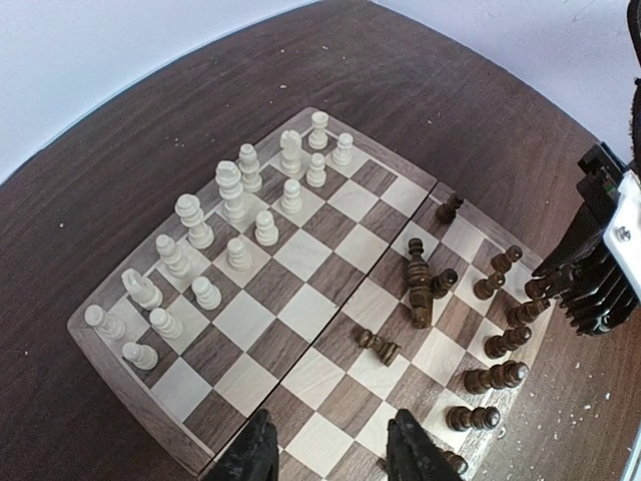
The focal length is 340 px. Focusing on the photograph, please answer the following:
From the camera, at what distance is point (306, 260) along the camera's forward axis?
0.233 meters

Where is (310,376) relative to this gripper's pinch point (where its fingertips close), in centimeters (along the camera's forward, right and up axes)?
(10.4, -1.3, -2.4)

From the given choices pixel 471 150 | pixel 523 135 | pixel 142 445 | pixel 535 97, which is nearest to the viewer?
pixel 142 445

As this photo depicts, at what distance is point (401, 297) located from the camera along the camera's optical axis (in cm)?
22.7

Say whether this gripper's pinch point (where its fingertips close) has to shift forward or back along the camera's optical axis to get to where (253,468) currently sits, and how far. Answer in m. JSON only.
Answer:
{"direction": "back", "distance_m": 0.028}

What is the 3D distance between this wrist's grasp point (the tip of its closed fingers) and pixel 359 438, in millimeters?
109

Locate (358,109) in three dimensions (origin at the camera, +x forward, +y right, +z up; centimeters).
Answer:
(34.9, 3.1, 15.4)

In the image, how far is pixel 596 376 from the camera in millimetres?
235

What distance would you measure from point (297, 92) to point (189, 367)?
0.999 feet

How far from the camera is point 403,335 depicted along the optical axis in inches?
8.47

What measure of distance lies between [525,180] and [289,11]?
447mm

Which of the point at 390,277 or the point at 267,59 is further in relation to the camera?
the point at 267,59

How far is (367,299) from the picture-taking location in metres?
0.224

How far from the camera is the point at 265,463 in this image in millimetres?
76

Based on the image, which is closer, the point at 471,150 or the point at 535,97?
the point at 471,150

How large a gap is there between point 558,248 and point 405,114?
0.235 m

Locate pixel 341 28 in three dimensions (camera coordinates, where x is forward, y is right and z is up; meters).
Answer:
(0.444, 0.017, 0.341)

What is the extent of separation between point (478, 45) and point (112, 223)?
595 mm

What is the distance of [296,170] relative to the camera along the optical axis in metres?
0.265

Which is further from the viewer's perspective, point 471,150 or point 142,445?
point 471,150

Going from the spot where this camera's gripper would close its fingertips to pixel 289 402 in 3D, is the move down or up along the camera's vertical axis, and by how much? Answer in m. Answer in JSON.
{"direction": "down", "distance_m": 0.038}

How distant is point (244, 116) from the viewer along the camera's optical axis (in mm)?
329

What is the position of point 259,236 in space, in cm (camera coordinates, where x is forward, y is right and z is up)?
(22.9, -4.8, 0.9)

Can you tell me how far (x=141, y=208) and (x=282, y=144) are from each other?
5.54 inches

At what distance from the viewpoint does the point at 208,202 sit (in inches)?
9.74

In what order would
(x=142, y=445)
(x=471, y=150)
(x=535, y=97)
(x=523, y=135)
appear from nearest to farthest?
(x=142, y=445) < (x=471, y=150) < (x=523, y=135) < (x=535, y=97)

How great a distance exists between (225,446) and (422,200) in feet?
0.752
